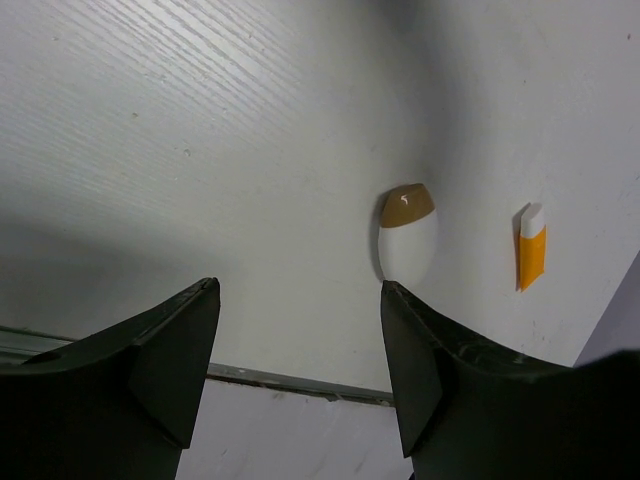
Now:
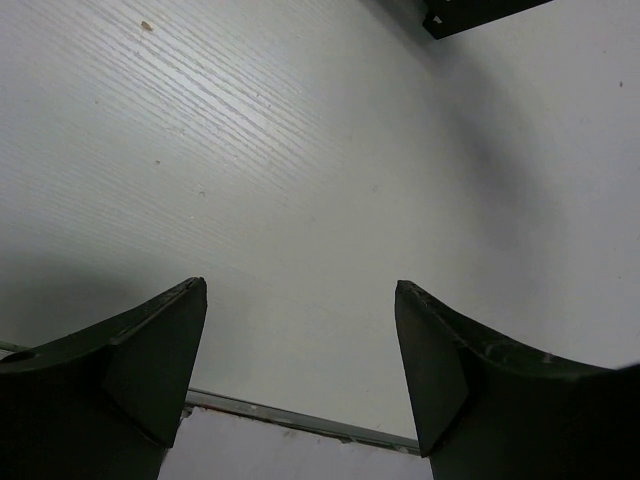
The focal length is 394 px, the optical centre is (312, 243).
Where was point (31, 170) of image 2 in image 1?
out of view
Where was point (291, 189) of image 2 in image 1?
[285, 147]
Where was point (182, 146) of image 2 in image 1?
[163, 96]
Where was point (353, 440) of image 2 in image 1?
[338, 397]
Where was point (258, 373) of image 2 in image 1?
[247, 339]
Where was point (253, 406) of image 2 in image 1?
[241, 370]
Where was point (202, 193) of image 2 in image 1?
[187, 151]
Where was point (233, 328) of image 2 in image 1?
[221, 296]
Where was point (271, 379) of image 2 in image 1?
[260, 345]
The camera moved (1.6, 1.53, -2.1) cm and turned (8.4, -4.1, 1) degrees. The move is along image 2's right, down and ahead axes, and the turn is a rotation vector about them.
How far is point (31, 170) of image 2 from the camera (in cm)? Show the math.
Match in image 1: out of view, so can't triangulate
Depth by eye: about 22.0 cm
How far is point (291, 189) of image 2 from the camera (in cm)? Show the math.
Match in image 1: (285, 147)
Lens distortion: small
Without the rotation = (285, 147) rotated by (-8.4, 4.1, -1) degrees = (312, 207)
Disparity in x = 312 - 291 = 21 px
Pixels from centre = 312 - 312 = 0 px
Depth = (focal length * move right - pixels from centre * move ahead) / disparity = (394 * 1.6 - 0 * (-2.1)) / 21 = (630.4 - 0) / 21 = 630.4 / 21 = 30.0 cm
